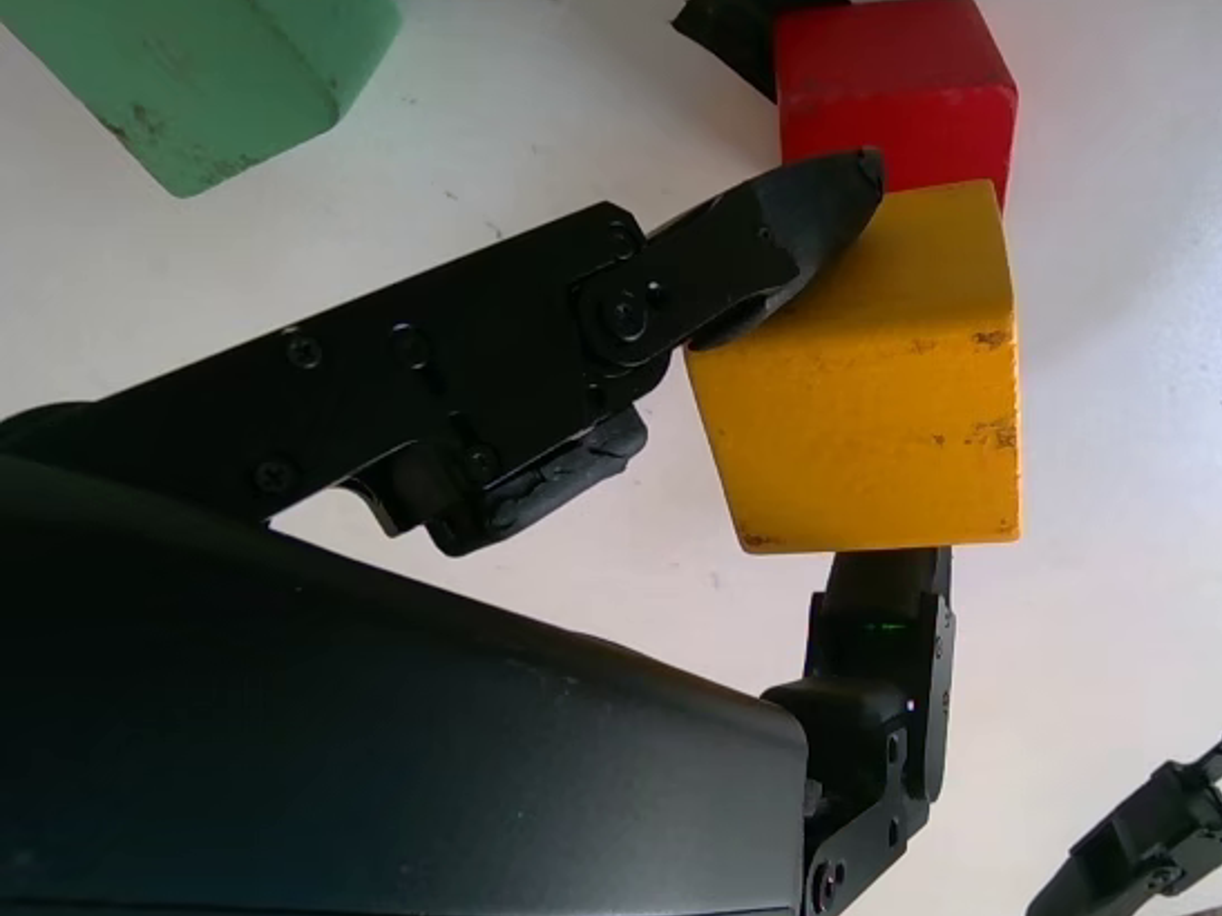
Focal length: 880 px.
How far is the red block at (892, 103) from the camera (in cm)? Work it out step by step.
Physical size ≈ 4.5 cm
Opposite edges: (778, 103), (1017, 103)
Apparent size = 1017 - 778 = 239 px
Distance from the camera = focal length * physical size / apparent size = 880 * 4.5 / 239 = 16.6 cm
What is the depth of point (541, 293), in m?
0.09
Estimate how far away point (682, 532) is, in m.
0.34
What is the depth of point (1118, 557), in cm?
34.6
